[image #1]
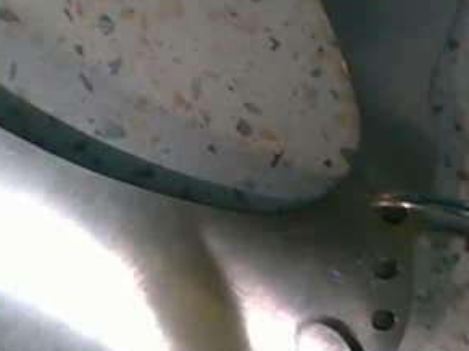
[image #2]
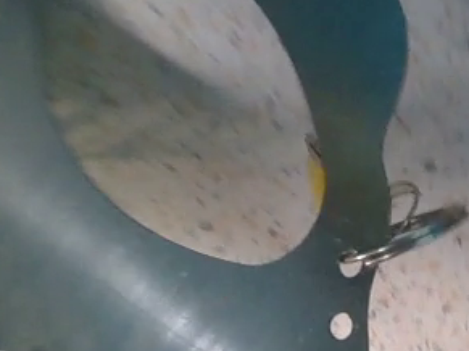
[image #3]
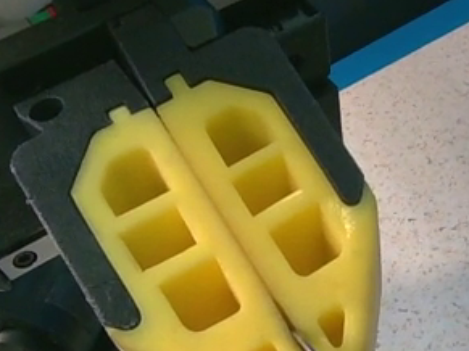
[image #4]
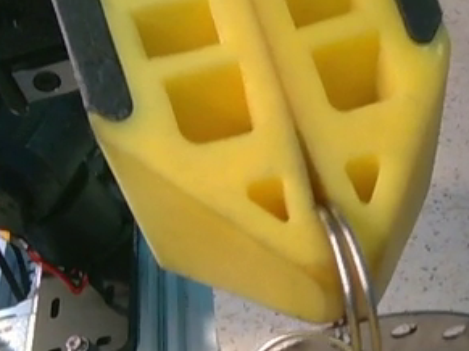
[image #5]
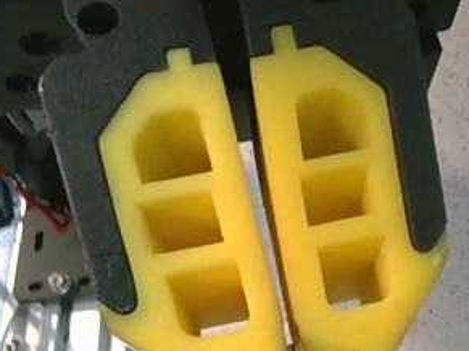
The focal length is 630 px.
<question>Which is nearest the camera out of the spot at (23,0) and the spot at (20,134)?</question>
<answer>the spot at (23,0)</answer>
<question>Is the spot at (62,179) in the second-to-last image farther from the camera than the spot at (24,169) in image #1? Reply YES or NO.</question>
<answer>YES</answer>
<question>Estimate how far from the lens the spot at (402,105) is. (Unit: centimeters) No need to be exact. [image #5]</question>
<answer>10 cm</answer>
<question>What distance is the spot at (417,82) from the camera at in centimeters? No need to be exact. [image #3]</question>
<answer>55 cm</answer>
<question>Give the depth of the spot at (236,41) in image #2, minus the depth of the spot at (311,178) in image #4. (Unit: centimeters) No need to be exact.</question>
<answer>11 cm</answer>
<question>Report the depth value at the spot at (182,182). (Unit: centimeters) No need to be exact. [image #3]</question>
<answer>11 cm</answer>
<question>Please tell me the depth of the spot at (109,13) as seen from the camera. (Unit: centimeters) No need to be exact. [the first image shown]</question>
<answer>10 cm</answer>
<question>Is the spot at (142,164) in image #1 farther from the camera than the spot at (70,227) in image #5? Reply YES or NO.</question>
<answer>NO</answer>
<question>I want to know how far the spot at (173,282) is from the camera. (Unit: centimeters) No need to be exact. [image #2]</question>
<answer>20 cm</answer>
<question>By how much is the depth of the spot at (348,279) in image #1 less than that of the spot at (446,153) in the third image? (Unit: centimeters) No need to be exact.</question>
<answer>36 cm</answer>
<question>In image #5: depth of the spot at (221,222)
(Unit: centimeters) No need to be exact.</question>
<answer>10 cm</answer>
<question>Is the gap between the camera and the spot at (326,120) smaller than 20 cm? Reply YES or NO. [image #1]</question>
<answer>YES</answer>
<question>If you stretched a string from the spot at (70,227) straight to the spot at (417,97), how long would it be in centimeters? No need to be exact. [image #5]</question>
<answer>39 cm</answer>
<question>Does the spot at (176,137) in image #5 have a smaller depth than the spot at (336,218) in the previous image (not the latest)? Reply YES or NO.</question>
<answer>NO</answer>
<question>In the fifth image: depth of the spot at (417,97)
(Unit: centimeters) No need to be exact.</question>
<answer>10 cm</answer>
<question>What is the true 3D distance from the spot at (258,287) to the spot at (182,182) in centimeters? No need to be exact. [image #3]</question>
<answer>2 cm</answer>
